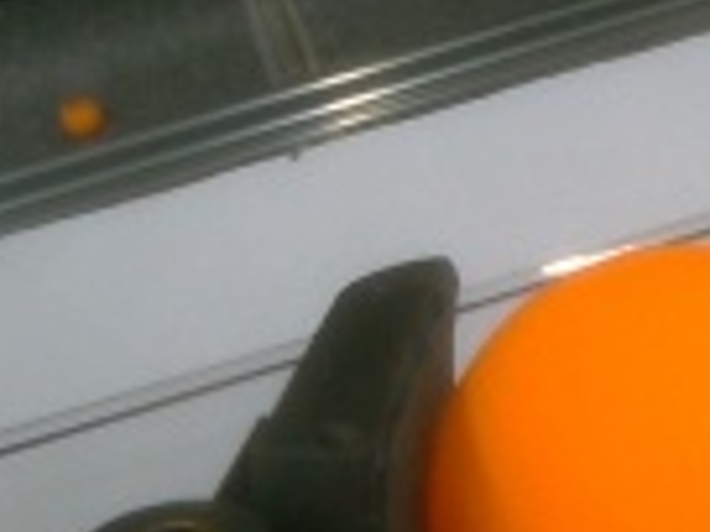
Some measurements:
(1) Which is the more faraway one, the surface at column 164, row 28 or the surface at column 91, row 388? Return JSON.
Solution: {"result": "surface at column 164, row 28"}
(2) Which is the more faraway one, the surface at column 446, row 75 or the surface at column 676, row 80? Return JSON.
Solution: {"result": "surface at column 446, row 75"}
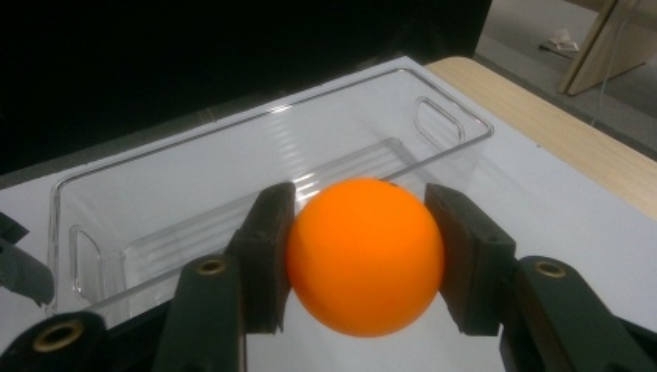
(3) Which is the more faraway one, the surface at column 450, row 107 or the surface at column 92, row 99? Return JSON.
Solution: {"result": "surface at column 92, row 99"}
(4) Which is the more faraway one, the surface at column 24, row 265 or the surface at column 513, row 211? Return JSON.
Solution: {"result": "surface at column 513, row 211"}
